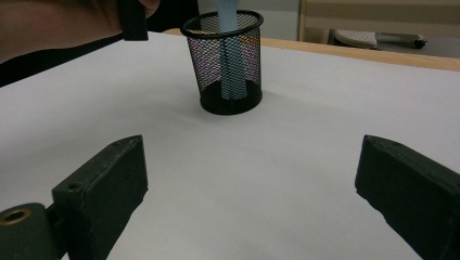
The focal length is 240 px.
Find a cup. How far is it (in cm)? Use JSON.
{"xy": [224, 52], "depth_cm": 23.6}
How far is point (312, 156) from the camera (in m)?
0.219
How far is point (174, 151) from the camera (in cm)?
24.7
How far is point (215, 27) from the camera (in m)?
0.279
